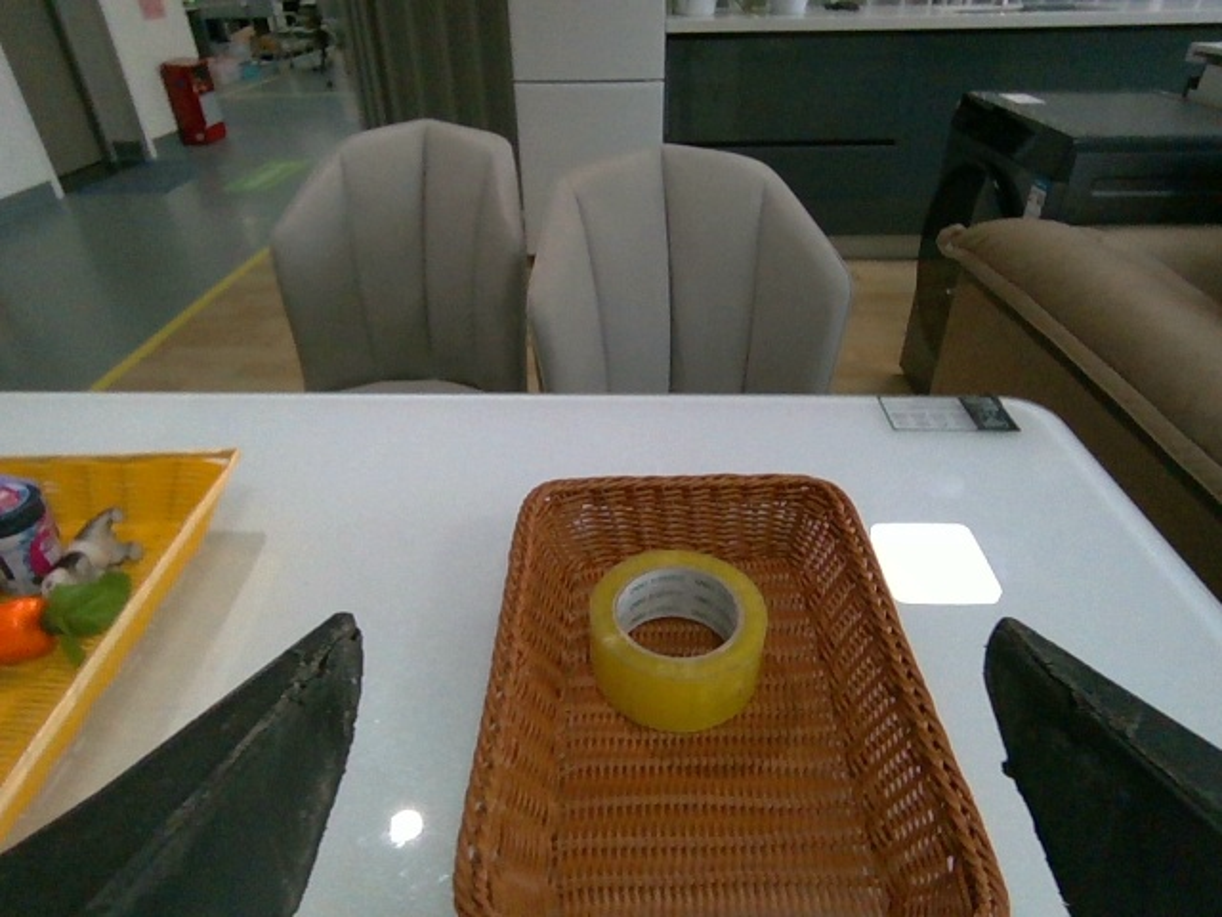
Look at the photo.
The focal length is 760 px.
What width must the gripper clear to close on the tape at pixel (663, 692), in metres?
My estimate is 0.10 metres.
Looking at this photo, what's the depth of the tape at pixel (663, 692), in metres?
0.45 metres.
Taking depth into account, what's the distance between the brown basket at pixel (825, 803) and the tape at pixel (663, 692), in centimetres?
approx 11 centimetres
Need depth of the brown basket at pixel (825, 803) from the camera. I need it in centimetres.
Depth: 43 centimetres.
